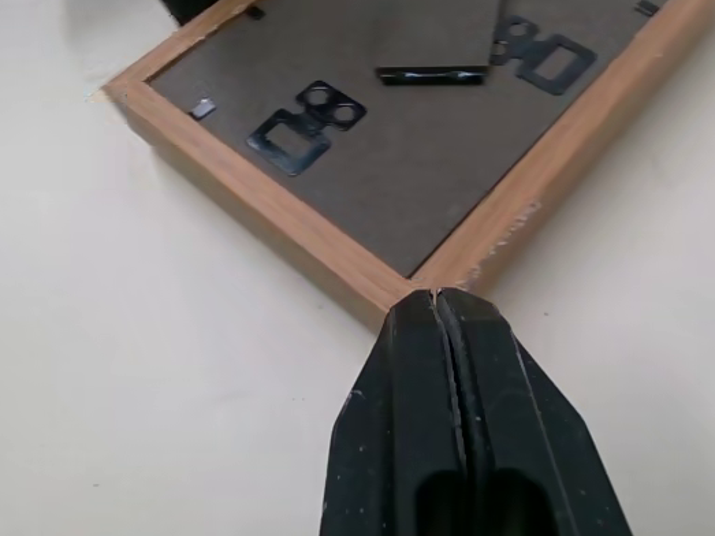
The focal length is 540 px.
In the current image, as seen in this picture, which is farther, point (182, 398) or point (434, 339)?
point (182, 398)

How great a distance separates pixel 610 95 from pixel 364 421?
117 mm

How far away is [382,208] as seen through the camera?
13.0cm

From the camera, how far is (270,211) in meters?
0.134

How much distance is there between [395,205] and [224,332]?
0.193ft

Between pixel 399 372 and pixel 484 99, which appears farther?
pixel 484 99

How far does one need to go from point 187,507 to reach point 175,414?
23 millimetres

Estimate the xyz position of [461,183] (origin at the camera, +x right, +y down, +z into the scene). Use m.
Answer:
(0.025, -0.020, 0.130)

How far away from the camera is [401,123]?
5.57 inches

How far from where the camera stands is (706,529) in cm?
11.3

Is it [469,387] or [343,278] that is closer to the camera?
[469,387]

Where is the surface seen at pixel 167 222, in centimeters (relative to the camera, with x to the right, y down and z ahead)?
(-5.8, -1.4, 16.7)

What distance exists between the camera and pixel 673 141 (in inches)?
6.28

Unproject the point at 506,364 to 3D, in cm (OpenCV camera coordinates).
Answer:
(1.9, 1.2, 6.8)

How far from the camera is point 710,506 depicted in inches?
4.51

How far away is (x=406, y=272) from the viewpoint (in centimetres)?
12.0

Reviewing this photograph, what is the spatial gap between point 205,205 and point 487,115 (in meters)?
0.089

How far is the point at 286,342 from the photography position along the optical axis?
0.145 m

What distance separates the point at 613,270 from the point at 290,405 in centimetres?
9.3

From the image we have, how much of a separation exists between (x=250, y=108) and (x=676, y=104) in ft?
0.435

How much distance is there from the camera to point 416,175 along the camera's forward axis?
13.3 centimetres
